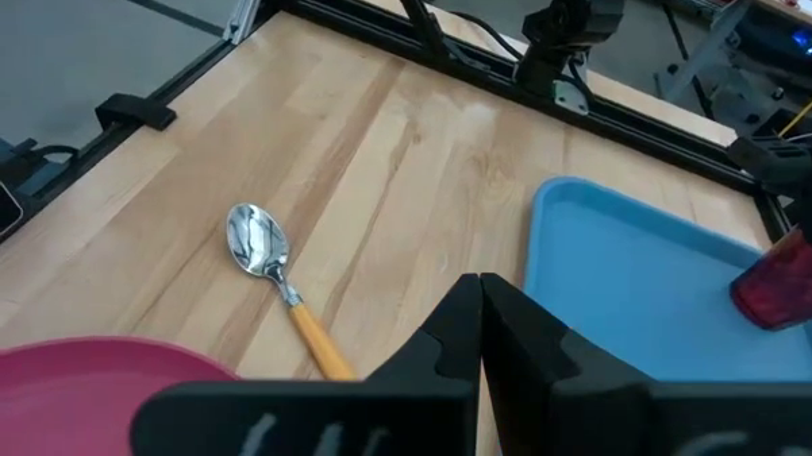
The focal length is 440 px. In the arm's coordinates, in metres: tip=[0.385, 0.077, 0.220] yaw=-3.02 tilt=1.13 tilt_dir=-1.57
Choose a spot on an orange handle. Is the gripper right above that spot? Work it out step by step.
Orange handle: at (334, 367)
Spot straight below the gripper: below the picture
Offset right in the picture ≈ -0.028 m
Offset up in the picture ≈ 0.068 m
Picture right, in the arm's axes = (cos(yaw), sin(yaw)) = (cos(-3.02), sin(-3.02)) = (-0.993, -0.121)
Picture up, in the arm's axes = (-sin(yaw), cos(yaw)) = (0.121, -0.993)
Move = offset right × picture right + offset up × picture up = -0.028 × (-0.993, -0.121) + 0.068 × (0.121, -0.993) = (0.036, -0.064) m
Target = tip + move = (0.385, 0.077) + (0.036, -0.064) = (0.421, 0.013) m
Distance to move = √(0.036² + (-0.064)²) = 0.073 m
Lined up (within 0.02 m)? 0.073 ≥ 0.02, so no
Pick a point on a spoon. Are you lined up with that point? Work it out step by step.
Spoon: at (257, 238)
Spot straight below the gripper: below the picture
Offset right in the picture ≈ -0.102 m
Offset up in the picture ≈ 0.156 m
Picture right, in the arm's axes = (cos(yaw), sin(yaw)) = (cos(-3.02), sin(-3.02)) = (-0.993, -0.121)
Picture up, in the arm's axes = (-sin(yaw), cos(yaw)) = (0.121, -0.993)
Move = offset right × picture right + offset up × picture up = -0.102 × (-0.993, -0.121) + 0.156 × (0.121, -0.993) = (0.120, -0.143) m
Target = tip + move = (0.385, 0.077) + (0.120, -0.143) = (0.505, -0.066) m
Distance to move = √(0.120² + (-0.143)²) = 0.187 m
Lined up (within 0.02 m)? 0.187 ≥ 0.02, so no
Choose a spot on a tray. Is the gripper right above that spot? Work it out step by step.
Tray: at (631, 271)
Spot straight below the gripper: below the picture
Offset right in the picture ≈ 0.252 m
Offset up in the picture ≈ 0.205 m
Picture right, in the arm's axes = (cos(yaw), sin(yaw)) = (cos(-3.02), sin(-3.02)) = (-0.993, -0.121)
Picture up, in the arm's axes = (-sin(yaw), cos(yaw)) = (0.121, -0.993)
Move = offset right × picture right + offset up × picture up = 0.252 × (-0.993, -0.121) + 0.205 × (0.121, -0.993) = (-0.225, -0.234) m
Target = tip + move = (0.385, 0.077) + (-0.225, -0.234) = (0.160, -0.157) m
Distance to move = √((-0.225)² + (-0.234)²) = 0.325 m
Lined up (within 0.02 m)? 0.325 ≥ 0.02, so no
